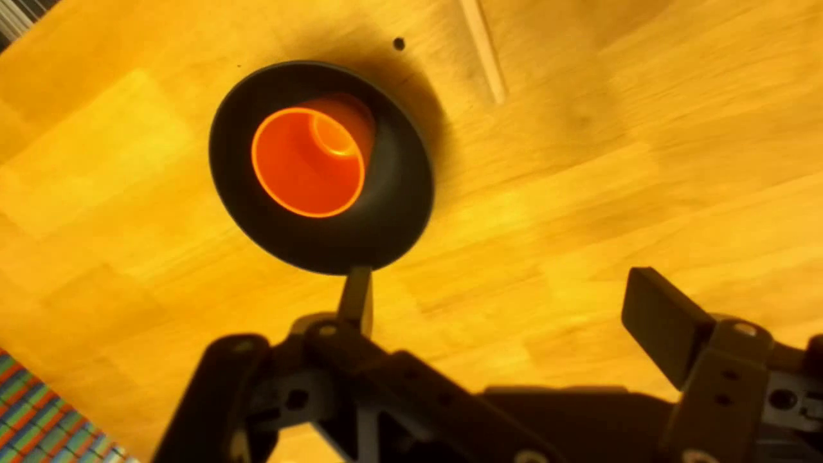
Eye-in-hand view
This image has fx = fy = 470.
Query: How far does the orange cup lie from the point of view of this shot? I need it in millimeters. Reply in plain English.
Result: I'd estimate 385 mm.
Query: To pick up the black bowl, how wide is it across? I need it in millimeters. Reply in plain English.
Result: Something like 172 mm.
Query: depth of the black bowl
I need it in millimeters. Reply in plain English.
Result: Approximately 416 mm.
